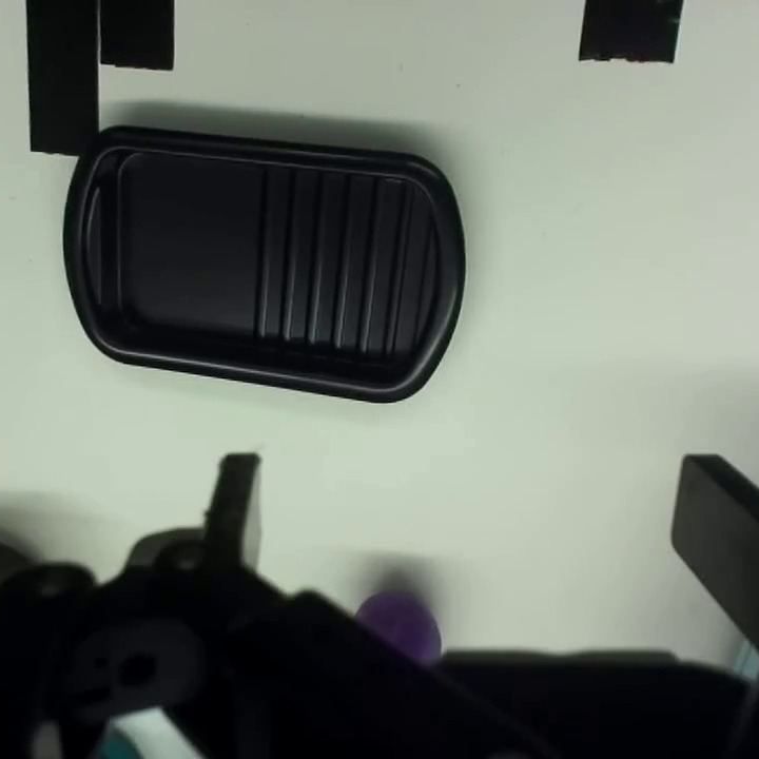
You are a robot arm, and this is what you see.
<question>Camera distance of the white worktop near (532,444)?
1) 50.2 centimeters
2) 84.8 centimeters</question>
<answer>1) 50.2 centimeters</answer>
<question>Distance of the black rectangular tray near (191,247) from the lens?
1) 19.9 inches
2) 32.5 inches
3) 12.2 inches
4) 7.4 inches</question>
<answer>1) 19.9 inches</answer>
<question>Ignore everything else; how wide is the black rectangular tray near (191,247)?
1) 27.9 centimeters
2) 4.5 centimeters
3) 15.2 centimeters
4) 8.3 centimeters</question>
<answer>3) 15.2 centimeters</answer>
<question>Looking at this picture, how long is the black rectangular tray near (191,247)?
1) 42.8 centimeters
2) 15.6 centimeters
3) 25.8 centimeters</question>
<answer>3) 25.8 centimeters</answer>
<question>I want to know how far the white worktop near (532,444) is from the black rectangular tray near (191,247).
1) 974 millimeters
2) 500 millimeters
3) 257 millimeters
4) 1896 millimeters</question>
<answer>3) 257 millimeters</answer>
